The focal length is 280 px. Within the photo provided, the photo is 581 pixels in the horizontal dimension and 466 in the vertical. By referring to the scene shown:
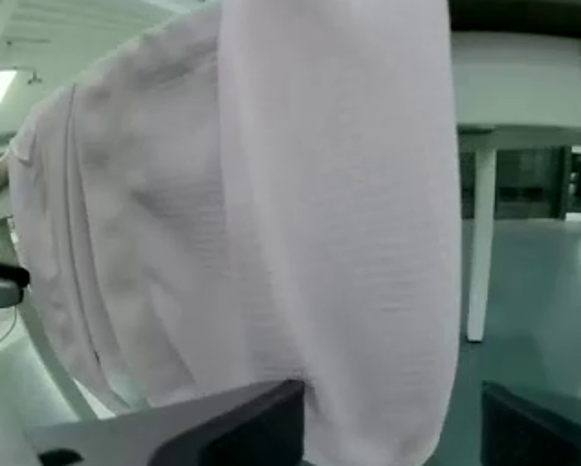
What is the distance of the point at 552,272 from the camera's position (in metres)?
1.079

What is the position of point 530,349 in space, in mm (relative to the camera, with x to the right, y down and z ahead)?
(802, 413, 661)

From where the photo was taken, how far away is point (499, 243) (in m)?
1.617

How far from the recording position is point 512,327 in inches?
31.44

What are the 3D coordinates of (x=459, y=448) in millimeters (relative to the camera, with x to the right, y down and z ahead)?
(369, 534, 471)

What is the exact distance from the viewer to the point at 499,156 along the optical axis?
80.69 inches

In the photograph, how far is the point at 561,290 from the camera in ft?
2.947

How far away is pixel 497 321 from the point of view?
85.8cm

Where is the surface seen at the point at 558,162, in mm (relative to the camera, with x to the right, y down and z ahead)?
(2437, -745, 1764)

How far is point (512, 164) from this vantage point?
2.001 metres

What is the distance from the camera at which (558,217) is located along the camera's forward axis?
1862 mm

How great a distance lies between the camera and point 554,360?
57.5cm
